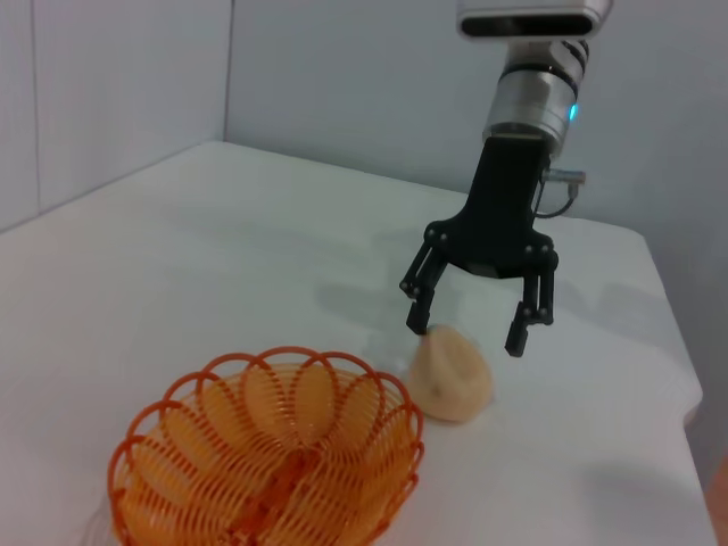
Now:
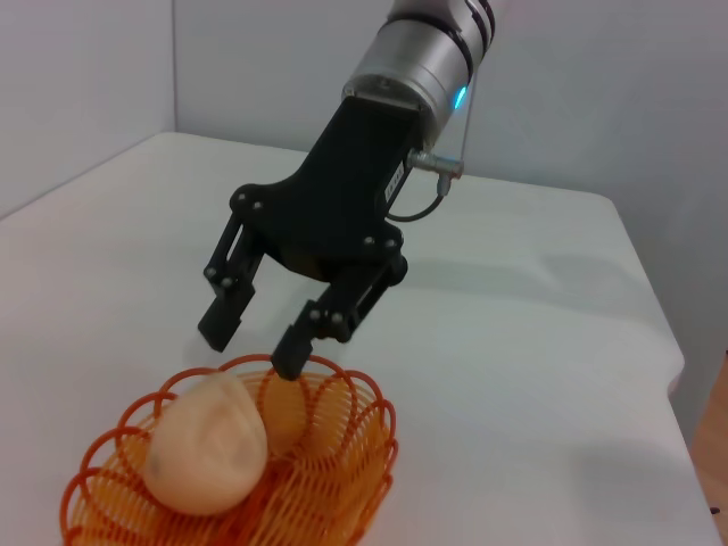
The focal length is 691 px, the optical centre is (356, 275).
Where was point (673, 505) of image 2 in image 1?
[681, 529]
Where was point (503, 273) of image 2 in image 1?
hidden
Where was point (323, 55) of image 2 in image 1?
[370, 73]
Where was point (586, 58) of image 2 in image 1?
[627, 94]
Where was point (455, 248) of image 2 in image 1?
hidden
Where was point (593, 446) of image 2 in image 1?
[607, 467]
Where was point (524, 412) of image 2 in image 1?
[542, 429]
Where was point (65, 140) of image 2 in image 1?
[120, 137]
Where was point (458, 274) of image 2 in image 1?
[486, 293]
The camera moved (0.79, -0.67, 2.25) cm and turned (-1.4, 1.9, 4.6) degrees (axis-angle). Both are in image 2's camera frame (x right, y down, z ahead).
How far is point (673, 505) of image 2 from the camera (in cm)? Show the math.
In image 1: (681, 529)
Lens distortion: small
Without the rotation = (681, 529) rotated by (1.4, -1.9, -4.6) degrees = (669, 481)
Disparity in y = 481 − 505 = -24 px
Pixels from centre = 481 − 275 = 206 px
Depth = (focal length × move down − pixels from centre × move ahead) ÷ disparity = (691 × (-0.67) − 206 × 2.25) ÷ (-24) = (-462.97 − 463.5) ÷ (-24) = -926.47 ÷ (-24) = 38.6 cm
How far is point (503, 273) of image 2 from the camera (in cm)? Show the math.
In image 1: hidden, so can't triangulate
Depth ≈ 64.0 cm
